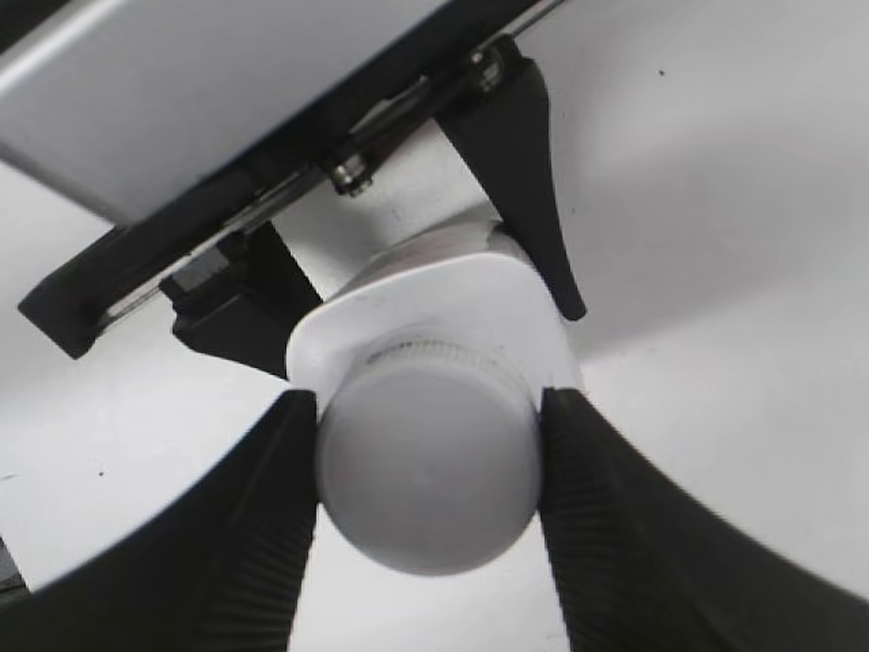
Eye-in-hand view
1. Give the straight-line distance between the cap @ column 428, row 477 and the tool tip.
23 mm
